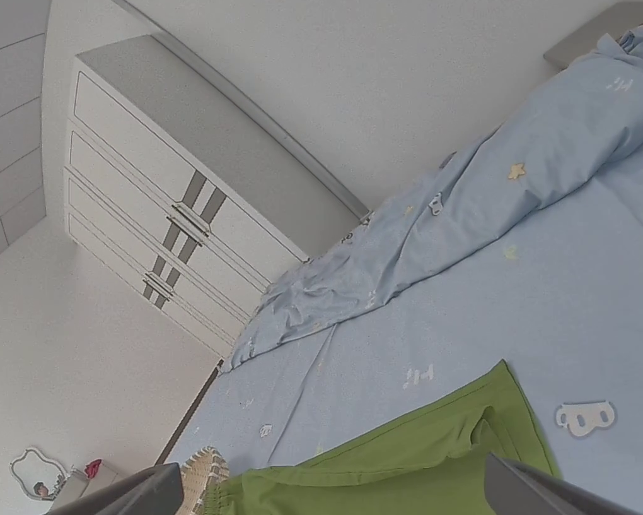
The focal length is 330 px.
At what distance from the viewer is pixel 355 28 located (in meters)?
1.270

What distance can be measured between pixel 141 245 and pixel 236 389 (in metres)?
1.357

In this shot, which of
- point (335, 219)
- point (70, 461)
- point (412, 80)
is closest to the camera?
point (412, 80)

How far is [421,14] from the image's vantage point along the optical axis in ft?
3.745

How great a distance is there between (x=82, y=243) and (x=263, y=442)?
2.476m

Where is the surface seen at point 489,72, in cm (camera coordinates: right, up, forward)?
(66.9, 76.9, 116.9)

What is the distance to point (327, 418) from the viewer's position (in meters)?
0.503

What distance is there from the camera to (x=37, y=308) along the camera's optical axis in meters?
2.744

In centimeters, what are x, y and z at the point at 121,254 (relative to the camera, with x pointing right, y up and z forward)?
(-141.2, 5.4, 211.6)

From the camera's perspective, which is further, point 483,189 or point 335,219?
point 335,219

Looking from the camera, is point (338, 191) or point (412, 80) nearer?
point (412, 80)

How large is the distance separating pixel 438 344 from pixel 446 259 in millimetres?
185

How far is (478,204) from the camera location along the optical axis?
0.532m

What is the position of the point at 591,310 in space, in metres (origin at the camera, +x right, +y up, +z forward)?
(0.273, -0.045, 0.268)

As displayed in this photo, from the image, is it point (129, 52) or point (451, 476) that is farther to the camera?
point (129, 52)

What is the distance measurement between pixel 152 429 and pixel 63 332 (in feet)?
4.520

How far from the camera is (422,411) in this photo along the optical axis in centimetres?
35.1

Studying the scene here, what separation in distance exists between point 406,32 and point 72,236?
8.654 ft

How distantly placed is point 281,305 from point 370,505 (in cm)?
79.6

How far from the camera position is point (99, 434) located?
8.328 ft

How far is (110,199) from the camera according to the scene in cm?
177.0

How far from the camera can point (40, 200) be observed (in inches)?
117.98

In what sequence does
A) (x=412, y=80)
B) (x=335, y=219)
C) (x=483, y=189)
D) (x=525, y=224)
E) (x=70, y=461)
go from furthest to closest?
(x=70, y=461) > (x=335, y=219) > (x=412, y=80) > (x=483, y=189) > (x=525, y=224)
